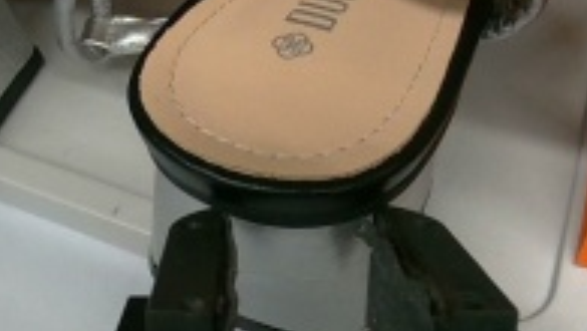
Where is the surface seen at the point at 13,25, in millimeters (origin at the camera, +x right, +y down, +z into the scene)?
(-73, -36, 168)

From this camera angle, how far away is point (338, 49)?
9.8cm

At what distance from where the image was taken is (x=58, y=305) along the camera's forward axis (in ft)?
0.493

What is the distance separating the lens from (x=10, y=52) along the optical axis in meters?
0.168

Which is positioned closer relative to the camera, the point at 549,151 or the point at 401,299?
the point at 401,299

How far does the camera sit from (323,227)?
8.8 centimetres

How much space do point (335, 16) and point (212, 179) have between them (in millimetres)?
37

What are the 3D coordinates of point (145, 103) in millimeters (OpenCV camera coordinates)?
(-20, -8, 88)

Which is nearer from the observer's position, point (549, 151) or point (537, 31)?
point (549, 151)

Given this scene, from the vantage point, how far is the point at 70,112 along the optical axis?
174 millimetres

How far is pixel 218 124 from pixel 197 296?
0.083 feet

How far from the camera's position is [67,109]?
6.86 inches

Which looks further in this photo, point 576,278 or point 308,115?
point 576,278

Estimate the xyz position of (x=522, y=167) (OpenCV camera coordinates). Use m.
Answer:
(0.057, 0.001, 0.169)

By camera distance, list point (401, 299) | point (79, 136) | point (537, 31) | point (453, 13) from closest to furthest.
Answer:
1. point (401, 299)
2. point (453, 13)
3. point (79, 136)
4. point (537, 31)

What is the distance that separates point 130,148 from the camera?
0.549 ft

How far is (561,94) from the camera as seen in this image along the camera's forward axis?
7.25 inches

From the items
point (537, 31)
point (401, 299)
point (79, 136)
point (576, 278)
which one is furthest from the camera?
point (537, 31)

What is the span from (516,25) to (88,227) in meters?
0.108

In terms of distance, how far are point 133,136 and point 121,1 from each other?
51mm

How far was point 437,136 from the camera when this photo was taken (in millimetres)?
92

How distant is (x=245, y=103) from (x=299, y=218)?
0.018 meters

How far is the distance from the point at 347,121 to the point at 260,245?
22 millimetres
